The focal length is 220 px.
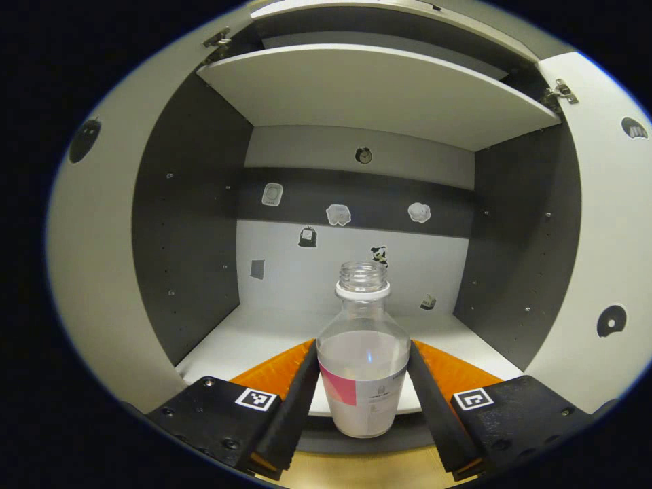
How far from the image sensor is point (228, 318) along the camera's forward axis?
1.174ft

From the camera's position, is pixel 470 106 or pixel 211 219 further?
pixel 211 219

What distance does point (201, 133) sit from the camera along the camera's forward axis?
0.22m

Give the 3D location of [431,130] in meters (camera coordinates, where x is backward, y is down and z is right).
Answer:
(-0.322, -0.249, 0.188)

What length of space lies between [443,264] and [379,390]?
376mm

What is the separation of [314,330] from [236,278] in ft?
0.65

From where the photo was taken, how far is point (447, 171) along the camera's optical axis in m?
0.37

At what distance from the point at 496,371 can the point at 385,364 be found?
263 mm

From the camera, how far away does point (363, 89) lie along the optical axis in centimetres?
22.9

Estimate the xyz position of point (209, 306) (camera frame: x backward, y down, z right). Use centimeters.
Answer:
(-30.8, 11.2, -19.7)

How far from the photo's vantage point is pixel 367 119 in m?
0.33

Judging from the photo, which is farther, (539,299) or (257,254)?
(257,254)

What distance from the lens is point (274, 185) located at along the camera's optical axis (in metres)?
0.39

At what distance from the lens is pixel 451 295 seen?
41.0 cm

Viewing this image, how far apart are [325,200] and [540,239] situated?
14.32 inches

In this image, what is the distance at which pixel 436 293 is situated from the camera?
41.0cm

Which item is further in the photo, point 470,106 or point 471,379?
point 470,106
